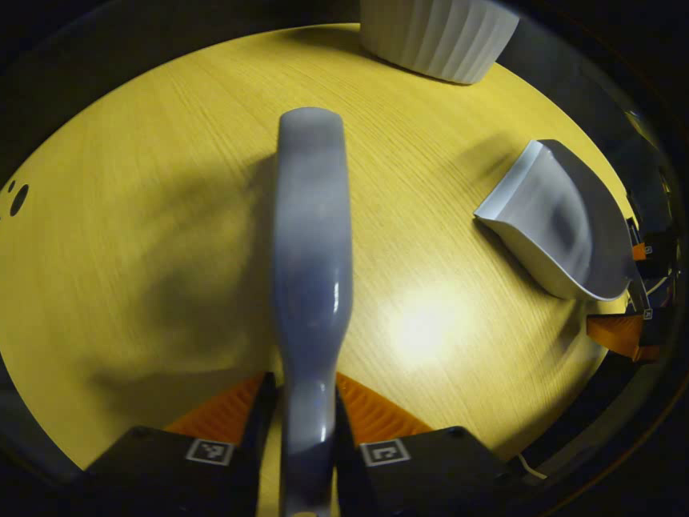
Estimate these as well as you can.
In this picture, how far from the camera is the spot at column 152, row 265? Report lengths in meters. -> 0.126 m
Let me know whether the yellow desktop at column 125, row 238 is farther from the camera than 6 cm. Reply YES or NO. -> YES
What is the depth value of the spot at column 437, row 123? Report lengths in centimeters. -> 19.6 cm
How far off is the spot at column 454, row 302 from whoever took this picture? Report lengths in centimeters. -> 16.0 cm
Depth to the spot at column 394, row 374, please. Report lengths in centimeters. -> 14.3 cm
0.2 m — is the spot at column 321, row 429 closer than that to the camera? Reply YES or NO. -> YES
